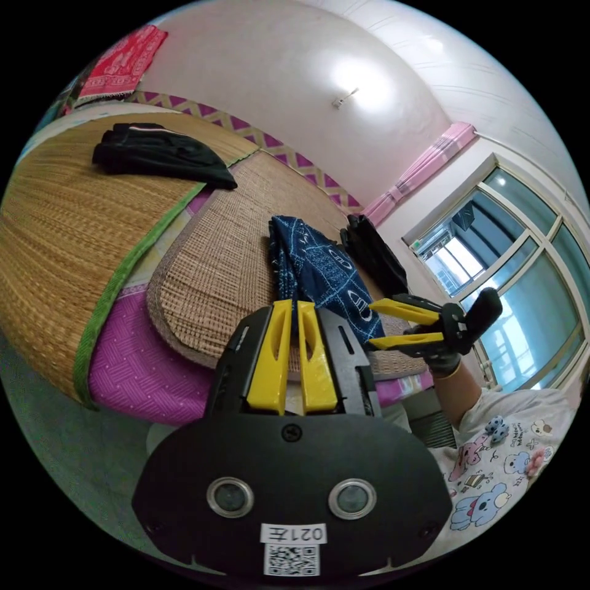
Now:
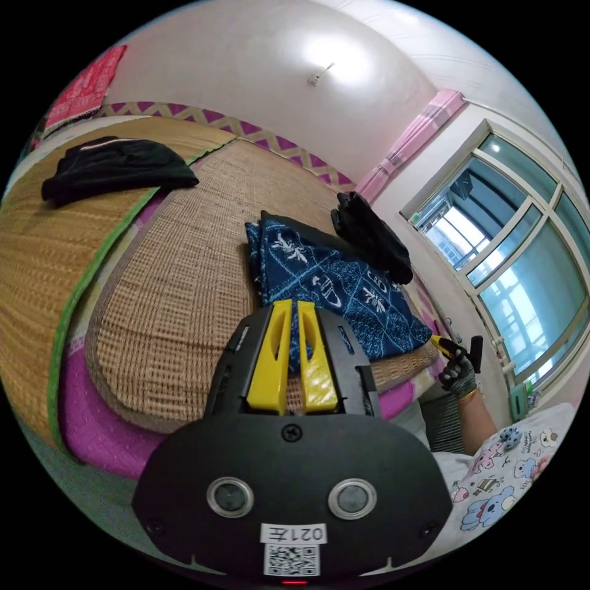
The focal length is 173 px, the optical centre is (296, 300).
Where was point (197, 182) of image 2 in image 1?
[236, 186]
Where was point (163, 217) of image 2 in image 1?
[211, 210]
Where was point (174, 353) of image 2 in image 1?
[226, 311]
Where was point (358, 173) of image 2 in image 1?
[367, 197]
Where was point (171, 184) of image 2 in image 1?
[215, 183]
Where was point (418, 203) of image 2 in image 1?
[421, 230]
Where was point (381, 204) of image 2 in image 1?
[385, 229]
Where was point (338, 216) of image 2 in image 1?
[347, 235]
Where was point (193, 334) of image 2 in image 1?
[241, 301]
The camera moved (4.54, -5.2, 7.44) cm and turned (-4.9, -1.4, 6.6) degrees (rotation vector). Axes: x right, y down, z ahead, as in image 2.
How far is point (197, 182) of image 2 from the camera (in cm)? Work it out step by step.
Same point in image 1: (236, 186)
Lens distortion: too large to triangulate
Estimated depth: about 35.4 cm
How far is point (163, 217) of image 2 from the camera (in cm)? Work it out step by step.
Same point in image 1: (211, 210)
Lens distortion: too large to triangulate
Estimated depth: about 24.9 cm
